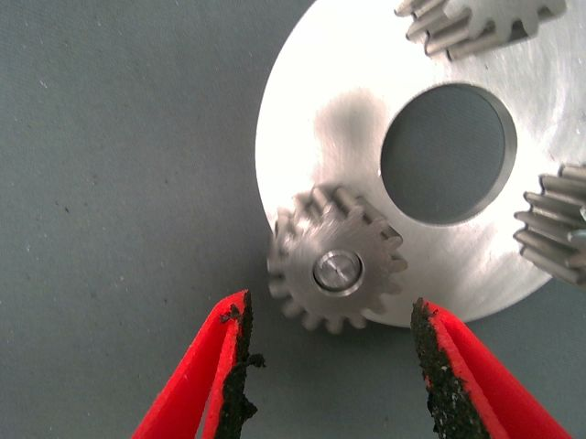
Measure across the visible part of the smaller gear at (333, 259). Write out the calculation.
Physical size ≈ 3.8 cm
Edges: (286, 299), (383, 218)
Size in the image = sqrt((383 - 286)^2 + (299 - 218)^2) = 126 px
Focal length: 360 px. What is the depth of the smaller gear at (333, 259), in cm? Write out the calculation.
Depth = focal length * physical size / size in the image = 360 * 3.8 / 126 = 10.9 cm
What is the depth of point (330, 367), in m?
0.161
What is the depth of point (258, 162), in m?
0.130
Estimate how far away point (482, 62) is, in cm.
12.5
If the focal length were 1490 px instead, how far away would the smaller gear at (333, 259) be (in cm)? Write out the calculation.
Depth = focal length * physical size / size in the image = 1490 * 3.8 / 126 = 44.9 cm
